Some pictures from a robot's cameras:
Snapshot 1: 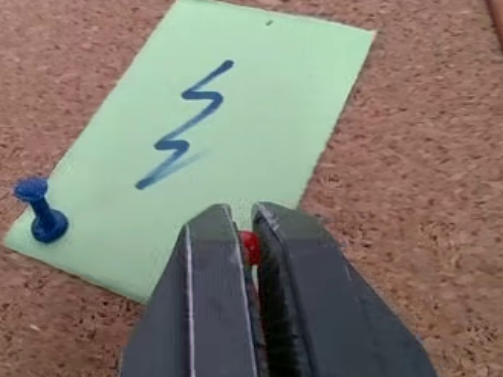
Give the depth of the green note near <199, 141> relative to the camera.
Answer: Looking through the camera, the green note near <199, 141> is about 13.1 centimetres away.
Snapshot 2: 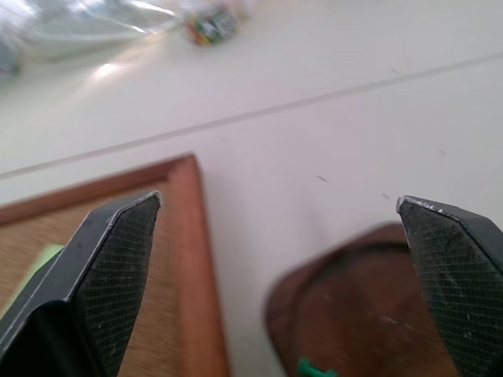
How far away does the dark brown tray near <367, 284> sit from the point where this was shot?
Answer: From the lens, the dark brown tray near <367, 284> is about 14.5 centimetres away.
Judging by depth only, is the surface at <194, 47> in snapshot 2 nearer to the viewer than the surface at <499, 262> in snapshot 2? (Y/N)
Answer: N
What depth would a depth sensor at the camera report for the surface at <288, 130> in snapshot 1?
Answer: From the lens, the surface at <288, 130> in snapshot 1 is about 13.2 centimetres away.
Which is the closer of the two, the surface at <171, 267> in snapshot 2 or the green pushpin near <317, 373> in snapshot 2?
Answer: For the surface at <171, 267> in snapshot 2 versus the green pushpin near <317, 373> in snapshot 2, closer to the camera is the green pushpin near <317, 373> in snapshot 2.
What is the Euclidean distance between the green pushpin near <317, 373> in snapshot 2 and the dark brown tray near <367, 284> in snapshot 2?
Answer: The 3D distance between the green pushpin near <317, 373> in snapshot 2 and the dark brown tray near <367, 284> in snapshot 2 comes to 4.2 centimetres.
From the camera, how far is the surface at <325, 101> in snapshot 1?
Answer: Along the camera's viewing axis, the surface at <325, 101> in snapshot 1 is 13.6 centimetres out.
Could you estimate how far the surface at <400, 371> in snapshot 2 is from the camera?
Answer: The distance between the lens and the surface at <400, 371> in snapshot 2 is 12.0 centimetres.
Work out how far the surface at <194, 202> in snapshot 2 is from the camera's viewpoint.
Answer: The distance from the camera to the surface at <194, 202> in snapshot 2 is 19.4 centimetres.
